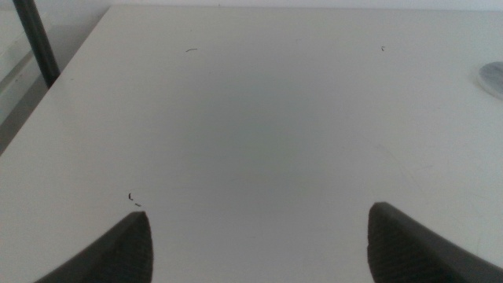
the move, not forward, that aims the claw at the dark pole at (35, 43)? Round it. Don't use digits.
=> left twenty-three centimetres / up three centimetres
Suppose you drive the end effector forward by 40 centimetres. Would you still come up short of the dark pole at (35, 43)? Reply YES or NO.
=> NO
